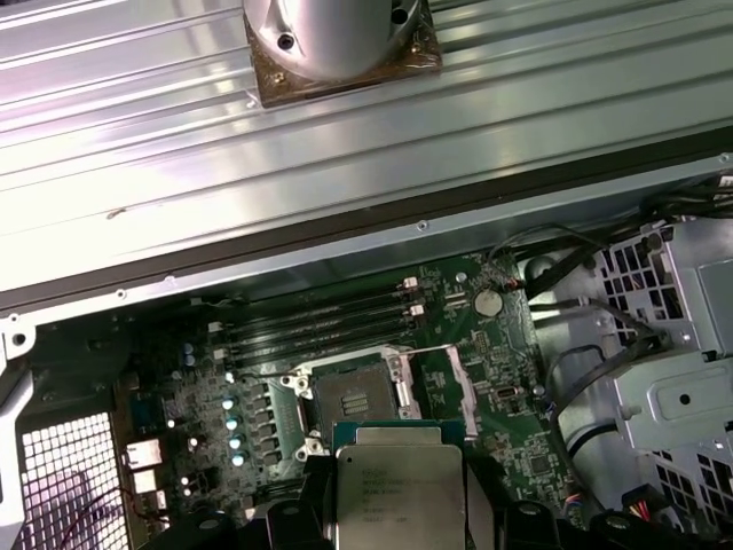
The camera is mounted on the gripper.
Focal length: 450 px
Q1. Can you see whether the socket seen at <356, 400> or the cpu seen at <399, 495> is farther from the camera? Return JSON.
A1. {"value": "socket"}

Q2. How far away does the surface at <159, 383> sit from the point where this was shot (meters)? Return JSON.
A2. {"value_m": 0.34}

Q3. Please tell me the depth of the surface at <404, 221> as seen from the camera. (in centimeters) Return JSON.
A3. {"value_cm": 20}

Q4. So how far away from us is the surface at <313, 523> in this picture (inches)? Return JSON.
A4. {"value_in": 4}

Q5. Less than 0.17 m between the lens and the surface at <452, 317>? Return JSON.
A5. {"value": false}

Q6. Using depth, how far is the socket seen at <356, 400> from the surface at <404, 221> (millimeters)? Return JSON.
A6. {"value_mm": 178}

